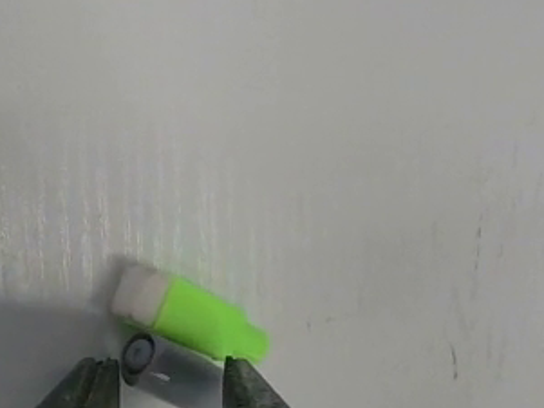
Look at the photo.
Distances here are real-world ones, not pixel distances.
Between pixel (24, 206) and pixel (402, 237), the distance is 4.6 inches.
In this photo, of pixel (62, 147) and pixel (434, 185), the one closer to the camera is pixel (62, 147).
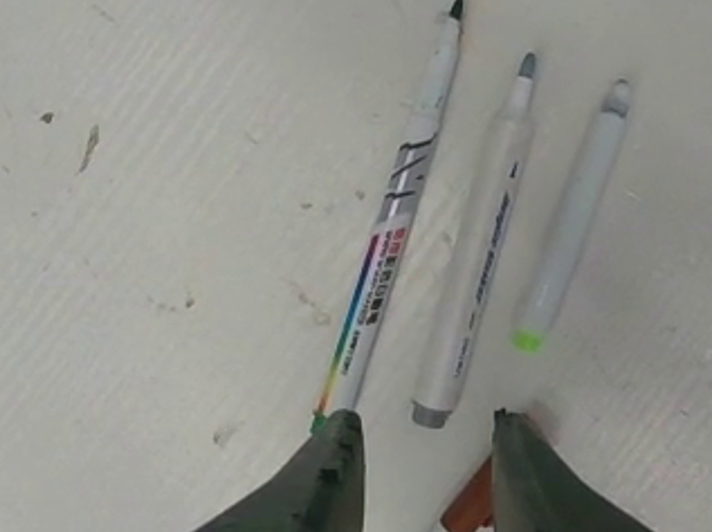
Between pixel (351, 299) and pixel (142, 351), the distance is 2.7 inches.
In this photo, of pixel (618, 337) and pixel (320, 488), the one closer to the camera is pixel (320, 488).
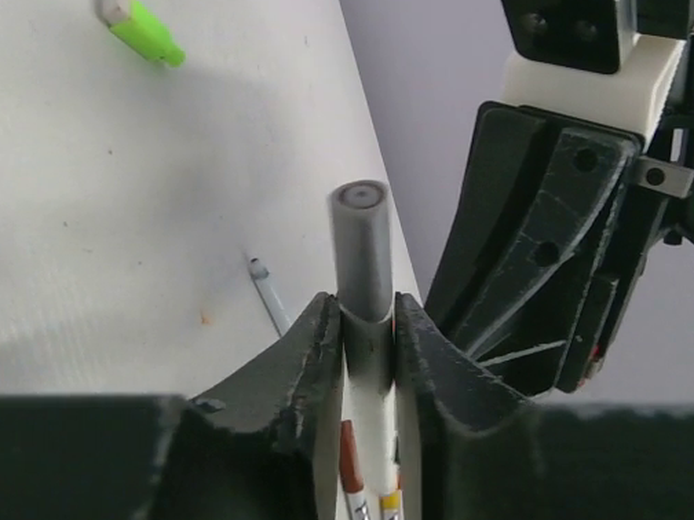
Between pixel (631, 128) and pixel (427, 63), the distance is 18.7 inches.
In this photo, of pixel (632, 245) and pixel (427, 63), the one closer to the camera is pixel (632, 245).
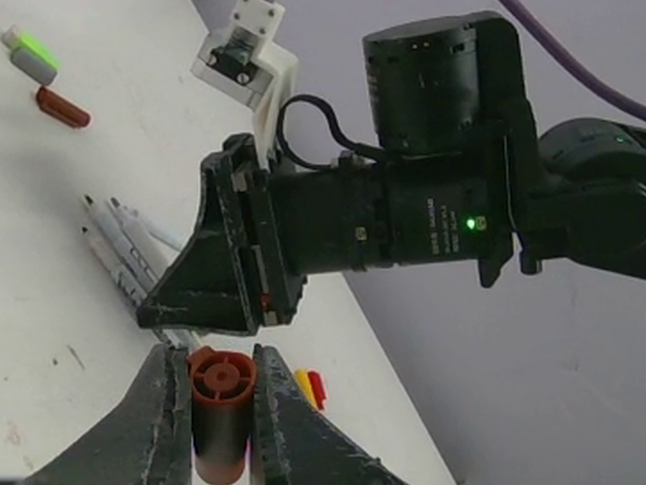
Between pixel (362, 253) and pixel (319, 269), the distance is 1.0 inches.
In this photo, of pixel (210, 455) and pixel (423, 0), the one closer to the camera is pixel (210, 455).
